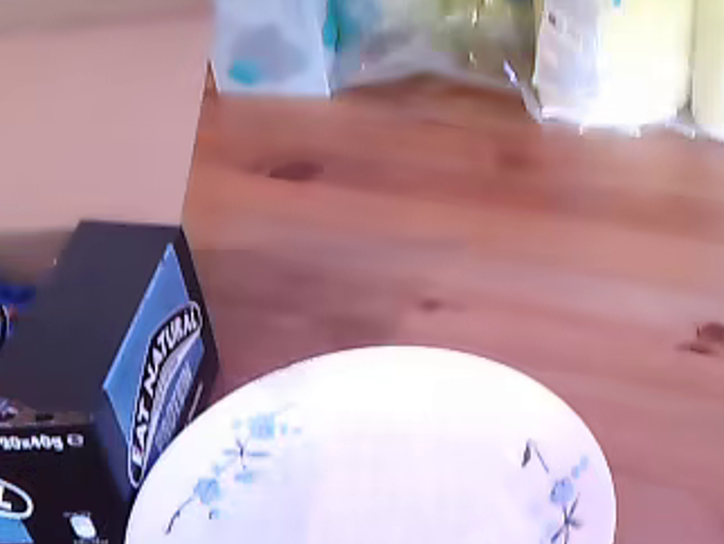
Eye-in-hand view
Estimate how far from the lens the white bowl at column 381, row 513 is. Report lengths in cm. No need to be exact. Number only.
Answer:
43
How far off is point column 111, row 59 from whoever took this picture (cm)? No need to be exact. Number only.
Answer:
55
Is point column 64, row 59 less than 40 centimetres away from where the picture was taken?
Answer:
No
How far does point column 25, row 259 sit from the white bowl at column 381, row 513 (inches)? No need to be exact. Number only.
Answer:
9
